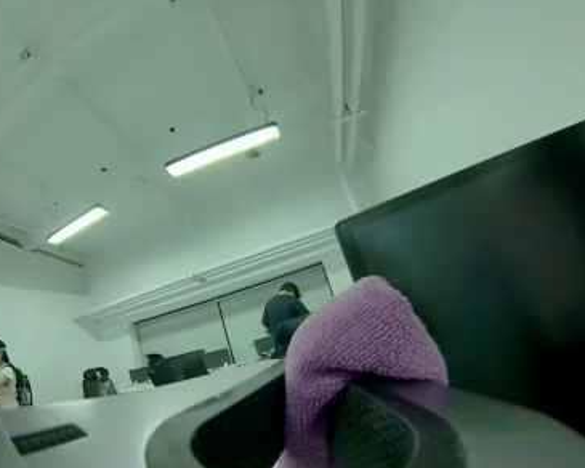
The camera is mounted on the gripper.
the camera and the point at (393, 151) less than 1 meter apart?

No.

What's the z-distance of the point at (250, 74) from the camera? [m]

2.24

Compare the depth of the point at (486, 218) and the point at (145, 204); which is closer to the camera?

point at (486, 218)

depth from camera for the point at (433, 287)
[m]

0.09

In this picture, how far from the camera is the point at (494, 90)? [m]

0.89

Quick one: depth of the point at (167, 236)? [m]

3.83

